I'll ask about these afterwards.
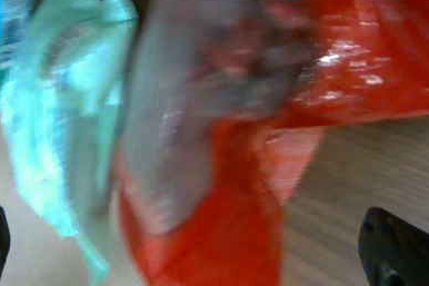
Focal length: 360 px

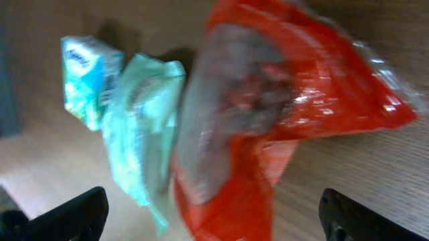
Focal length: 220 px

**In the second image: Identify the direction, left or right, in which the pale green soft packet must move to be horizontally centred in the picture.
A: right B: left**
A

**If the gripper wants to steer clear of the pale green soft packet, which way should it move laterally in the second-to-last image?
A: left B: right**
B

